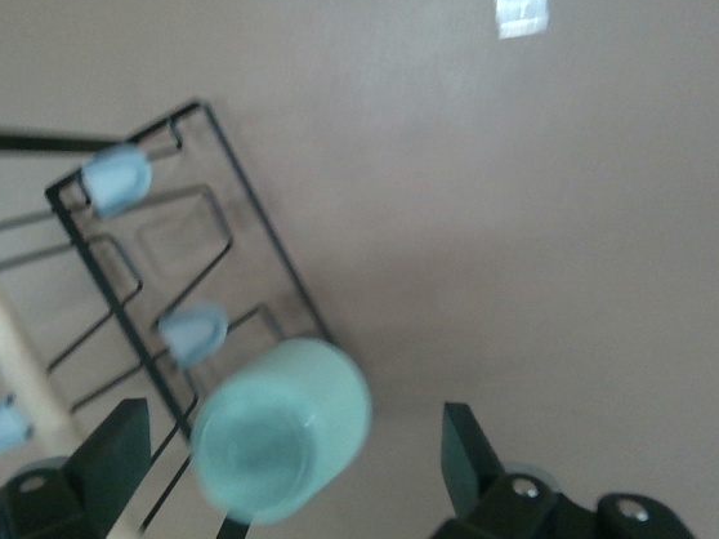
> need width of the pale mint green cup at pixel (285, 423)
Approximately 0.061 m
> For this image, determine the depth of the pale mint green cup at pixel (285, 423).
Approximately 0.210 m
